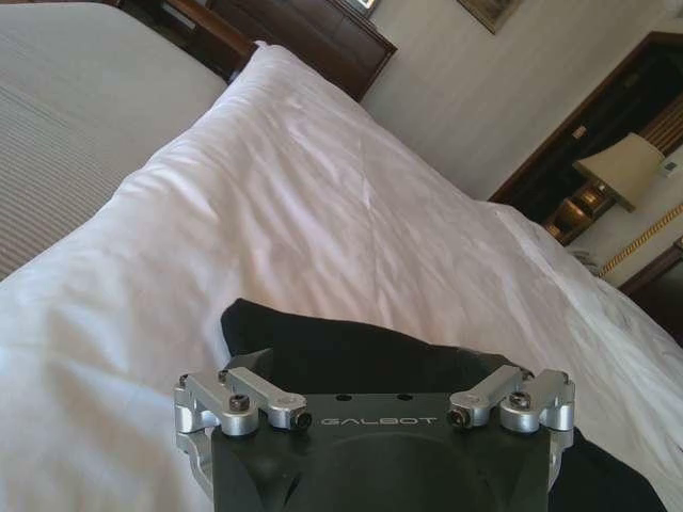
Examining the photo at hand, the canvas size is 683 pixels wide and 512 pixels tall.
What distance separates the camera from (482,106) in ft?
11.332

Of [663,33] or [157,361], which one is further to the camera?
[663,33]

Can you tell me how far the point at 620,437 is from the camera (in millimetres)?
743

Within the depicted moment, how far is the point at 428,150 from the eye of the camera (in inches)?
143.23

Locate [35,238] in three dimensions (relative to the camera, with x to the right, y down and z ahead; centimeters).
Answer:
(-36.4, -2.6, 49.4)

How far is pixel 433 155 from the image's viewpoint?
3656mm

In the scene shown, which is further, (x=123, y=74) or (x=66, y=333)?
(x=123, y=74)

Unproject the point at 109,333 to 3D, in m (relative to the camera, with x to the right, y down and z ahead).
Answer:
(-0.148, 0.046, 0.263)

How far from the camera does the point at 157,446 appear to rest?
23.1cm

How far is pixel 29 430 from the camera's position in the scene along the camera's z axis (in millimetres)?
201

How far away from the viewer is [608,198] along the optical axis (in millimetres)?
2523

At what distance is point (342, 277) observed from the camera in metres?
0.504

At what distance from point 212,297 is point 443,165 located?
3.613m

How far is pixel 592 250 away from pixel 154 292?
9.291ft

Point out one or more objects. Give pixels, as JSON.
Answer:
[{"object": "black cloth", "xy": [352, 346]}]

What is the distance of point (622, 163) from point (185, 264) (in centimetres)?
263.8

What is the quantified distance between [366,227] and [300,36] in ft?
8.376

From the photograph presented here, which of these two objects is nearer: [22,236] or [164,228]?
[164,228]
